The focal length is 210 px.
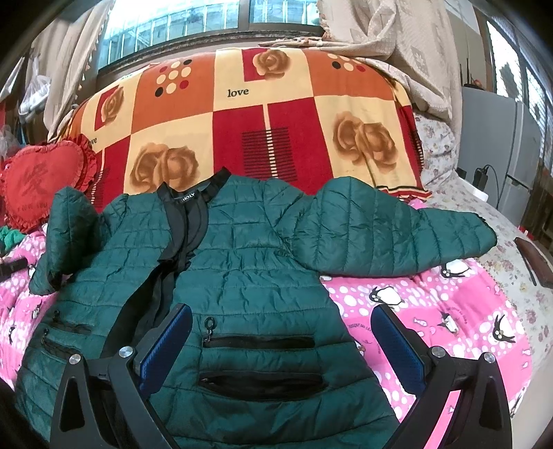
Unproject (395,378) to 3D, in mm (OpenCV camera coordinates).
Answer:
(128, 146, 174)

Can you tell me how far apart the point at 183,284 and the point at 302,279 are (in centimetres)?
16.2

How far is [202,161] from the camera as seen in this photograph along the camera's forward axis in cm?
45.8

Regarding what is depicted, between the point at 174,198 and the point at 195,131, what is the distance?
18.5 cm

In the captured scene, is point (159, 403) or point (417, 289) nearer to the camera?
point (159, 403)

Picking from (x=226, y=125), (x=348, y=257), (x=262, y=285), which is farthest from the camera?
(x=226, y=125)

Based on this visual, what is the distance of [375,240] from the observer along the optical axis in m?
0.322

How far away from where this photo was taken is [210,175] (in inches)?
18.16

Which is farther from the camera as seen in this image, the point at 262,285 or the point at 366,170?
the point at 366,170

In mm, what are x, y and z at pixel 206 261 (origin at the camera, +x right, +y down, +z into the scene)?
(-112, 25, 316)

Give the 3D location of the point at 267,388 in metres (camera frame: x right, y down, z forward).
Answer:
(-0.009, 0.122, 0.152)

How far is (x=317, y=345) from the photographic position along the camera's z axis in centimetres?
19.4

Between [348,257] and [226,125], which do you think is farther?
[226,125]

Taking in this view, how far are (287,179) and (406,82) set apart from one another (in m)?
0.510

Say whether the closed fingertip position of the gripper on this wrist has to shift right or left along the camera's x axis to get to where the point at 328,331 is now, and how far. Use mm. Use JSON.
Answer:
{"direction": "right", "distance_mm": 52}

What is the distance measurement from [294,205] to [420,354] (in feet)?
1.143

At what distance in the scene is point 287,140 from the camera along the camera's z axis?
46.5 centimetres

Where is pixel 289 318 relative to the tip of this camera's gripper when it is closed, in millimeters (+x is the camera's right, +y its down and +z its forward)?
(11, 43, 95)

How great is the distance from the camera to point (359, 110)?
0.458 meters

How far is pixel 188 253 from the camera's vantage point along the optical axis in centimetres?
32.5

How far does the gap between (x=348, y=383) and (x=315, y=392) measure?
32 millimetres

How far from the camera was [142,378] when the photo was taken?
0.176 feet

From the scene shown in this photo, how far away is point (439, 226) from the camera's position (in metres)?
0.323

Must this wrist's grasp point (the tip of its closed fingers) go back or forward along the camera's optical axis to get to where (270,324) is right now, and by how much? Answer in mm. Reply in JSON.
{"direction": "forward", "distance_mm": 86}

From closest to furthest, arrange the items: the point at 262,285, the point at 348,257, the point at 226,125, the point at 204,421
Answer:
the point at 204,421 < the point at 262,285 < the point at 348,257 < the point at 226,125

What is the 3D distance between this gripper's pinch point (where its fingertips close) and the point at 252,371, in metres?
0.089

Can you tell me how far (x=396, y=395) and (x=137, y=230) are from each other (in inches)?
19.50
